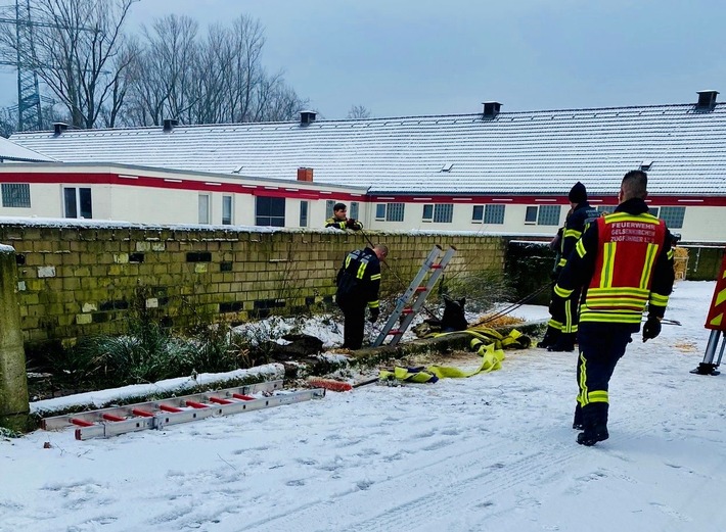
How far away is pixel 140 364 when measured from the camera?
4.59 m

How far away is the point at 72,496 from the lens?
269 cm

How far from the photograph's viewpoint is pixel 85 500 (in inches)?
105

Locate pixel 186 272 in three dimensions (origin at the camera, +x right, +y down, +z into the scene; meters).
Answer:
(-2.09, 0.07, 5.97)

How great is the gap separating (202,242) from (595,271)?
14.5ft

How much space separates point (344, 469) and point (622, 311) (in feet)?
7.06

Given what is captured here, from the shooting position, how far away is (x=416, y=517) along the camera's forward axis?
2643mm

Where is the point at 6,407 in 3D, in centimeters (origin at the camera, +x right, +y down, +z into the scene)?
(-237, 94, 335)

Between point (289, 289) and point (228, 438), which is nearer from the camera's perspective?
point (228, 438)

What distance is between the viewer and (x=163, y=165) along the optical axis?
2797cm

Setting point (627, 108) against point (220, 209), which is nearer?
point (220, 209)

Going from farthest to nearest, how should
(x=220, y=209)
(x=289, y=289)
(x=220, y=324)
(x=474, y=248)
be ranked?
(x=220, y=209) → (x=474, y=248) → (x=289, y=289) → (x=220, y=324)

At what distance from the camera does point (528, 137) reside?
24.0 m

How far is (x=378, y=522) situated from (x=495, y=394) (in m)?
2.58

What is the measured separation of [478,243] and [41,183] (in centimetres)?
1267

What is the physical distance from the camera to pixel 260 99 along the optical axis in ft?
153

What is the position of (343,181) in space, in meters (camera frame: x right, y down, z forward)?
(-0.97, -4.13, 24.55)

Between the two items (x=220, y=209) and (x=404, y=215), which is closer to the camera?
(x=220, y=209)

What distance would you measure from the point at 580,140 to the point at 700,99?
16.8ft

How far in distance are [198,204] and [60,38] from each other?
2957 centimetres

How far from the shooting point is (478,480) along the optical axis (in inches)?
121

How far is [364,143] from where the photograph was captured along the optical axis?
87.0ft

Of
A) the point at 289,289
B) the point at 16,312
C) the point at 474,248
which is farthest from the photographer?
the point at 474,248
